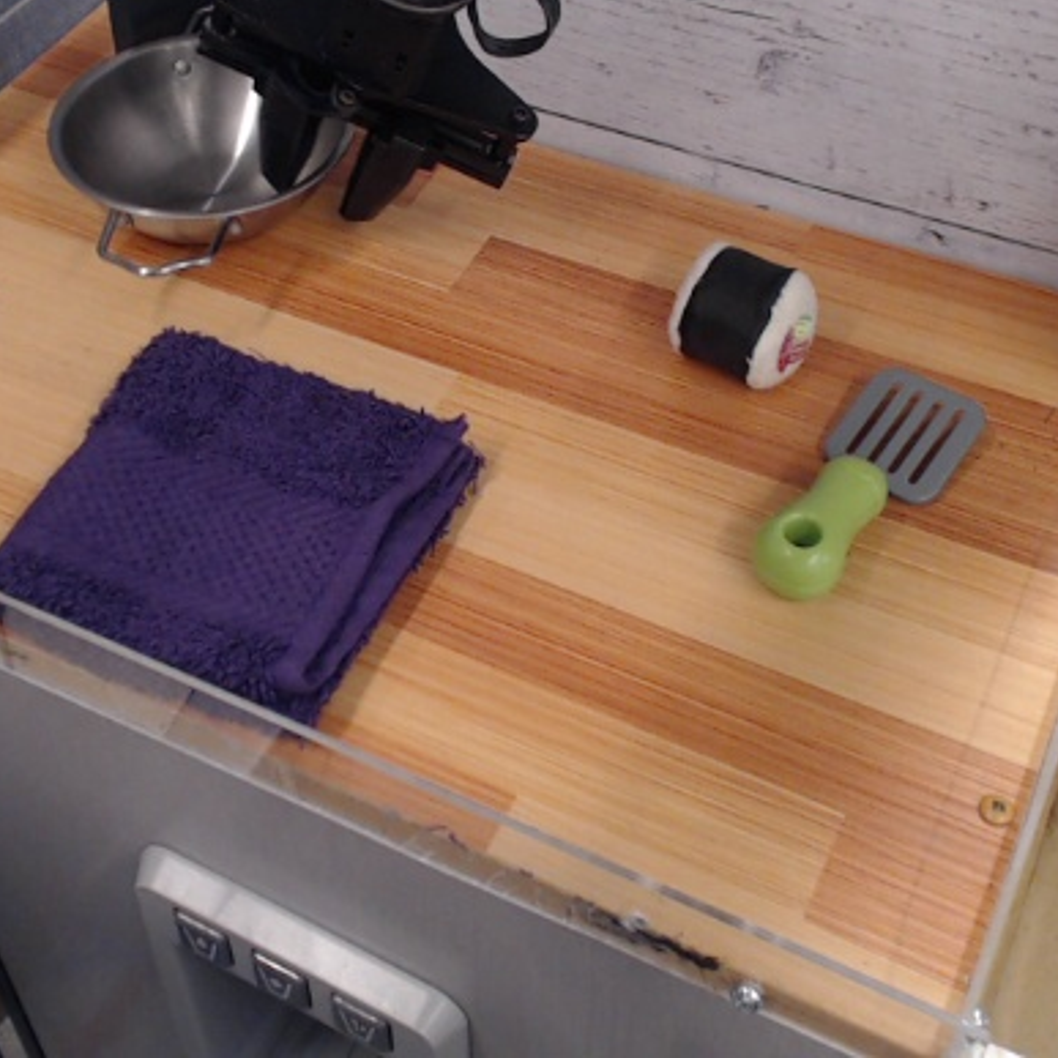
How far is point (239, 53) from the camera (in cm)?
49.3
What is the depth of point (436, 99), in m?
0.482
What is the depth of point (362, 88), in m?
0.476
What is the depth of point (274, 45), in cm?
49.6
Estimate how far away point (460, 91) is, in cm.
48.5
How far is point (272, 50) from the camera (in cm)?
49.5
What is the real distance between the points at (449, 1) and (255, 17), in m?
0.067
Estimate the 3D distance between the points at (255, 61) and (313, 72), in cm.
1.7
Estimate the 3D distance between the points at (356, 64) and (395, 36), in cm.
1.9
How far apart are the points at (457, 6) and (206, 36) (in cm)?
9.0
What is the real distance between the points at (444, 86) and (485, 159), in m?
0.028
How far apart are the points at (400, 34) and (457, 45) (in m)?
0.041
